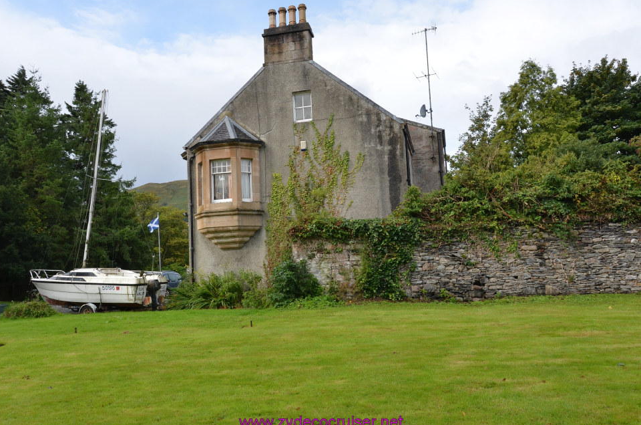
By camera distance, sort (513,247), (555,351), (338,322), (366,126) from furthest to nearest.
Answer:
(366,126) > (513,247) > (338,322) > (555,351)

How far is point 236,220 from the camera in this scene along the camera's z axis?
20693mm

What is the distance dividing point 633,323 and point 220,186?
1504 centimetres

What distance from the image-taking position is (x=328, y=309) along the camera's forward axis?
16742 millimetres

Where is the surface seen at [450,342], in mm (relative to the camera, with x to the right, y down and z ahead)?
(2368, 2367, 9620)

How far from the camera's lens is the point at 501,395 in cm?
621

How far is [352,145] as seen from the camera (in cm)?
2132

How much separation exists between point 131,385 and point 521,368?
216 inches

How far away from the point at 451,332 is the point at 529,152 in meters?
28.1

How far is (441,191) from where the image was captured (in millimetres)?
18196

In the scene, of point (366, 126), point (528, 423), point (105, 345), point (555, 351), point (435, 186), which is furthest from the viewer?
point (435, 186)

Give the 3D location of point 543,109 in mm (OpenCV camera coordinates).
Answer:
(15527, -7196, 36743)

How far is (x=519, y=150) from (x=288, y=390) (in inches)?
1355

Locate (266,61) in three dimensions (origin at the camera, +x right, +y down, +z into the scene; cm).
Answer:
(-231, -649, 2261)

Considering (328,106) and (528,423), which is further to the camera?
(328,106)

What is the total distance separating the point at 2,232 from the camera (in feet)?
106

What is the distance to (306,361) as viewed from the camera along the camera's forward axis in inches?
336

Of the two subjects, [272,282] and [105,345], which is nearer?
[105,345]

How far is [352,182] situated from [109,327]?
10720 millimetres

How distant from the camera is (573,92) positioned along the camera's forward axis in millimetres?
40514

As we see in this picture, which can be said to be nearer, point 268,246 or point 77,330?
point 77,330

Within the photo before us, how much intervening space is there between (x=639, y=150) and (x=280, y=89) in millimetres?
19697

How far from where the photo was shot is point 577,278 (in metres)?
16.6
